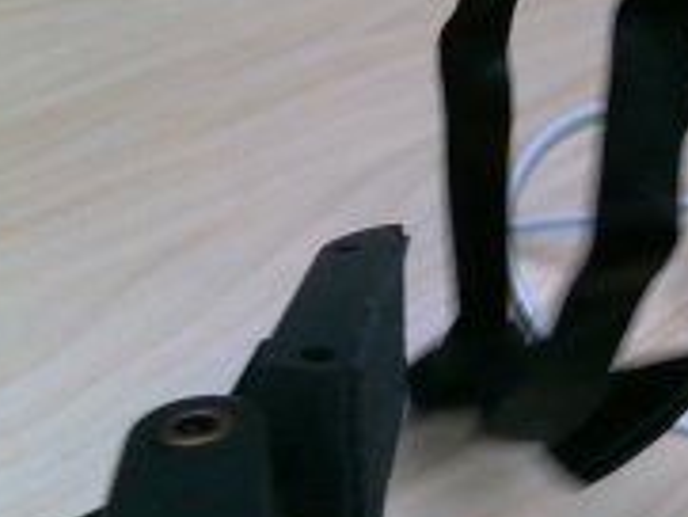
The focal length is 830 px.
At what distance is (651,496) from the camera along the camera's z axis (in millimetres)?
228

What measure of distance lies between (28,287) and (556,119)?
0.189m

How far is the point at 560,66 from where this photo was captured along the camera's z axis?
324 mm

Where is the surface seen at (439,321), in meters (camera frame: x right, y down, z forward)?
(0.031, 0.020, 0.263)

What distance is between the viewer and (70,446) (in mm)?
243

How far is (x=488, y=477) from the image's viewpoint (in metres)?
0.233

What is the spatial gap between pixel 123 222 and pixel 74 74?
0.069 metres

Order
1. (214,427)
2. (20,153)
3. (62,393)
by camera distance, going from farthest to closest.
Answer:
1. (20,153)
2. (62,393)
3. (214,427)

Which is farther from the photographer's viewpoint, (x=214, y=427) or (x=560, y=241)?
(x=560, y=241)

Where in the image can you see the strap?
[629,184]

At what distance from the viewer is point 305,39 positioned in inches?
13.12

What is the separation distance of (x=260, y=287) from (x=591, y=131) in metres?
0.137

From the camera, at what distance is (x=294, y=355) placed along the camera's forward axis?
0.081 meters

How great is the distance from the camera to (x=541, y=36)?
0.333m

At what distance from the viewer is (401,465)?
0.773 feet

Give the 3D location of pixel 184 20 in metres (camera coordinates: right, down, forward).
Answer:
(-0.059, -0.091, 0.337)

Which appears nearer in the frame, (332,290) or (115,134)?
(332,290)

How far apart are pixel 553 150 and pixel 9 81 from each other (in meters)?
0.194
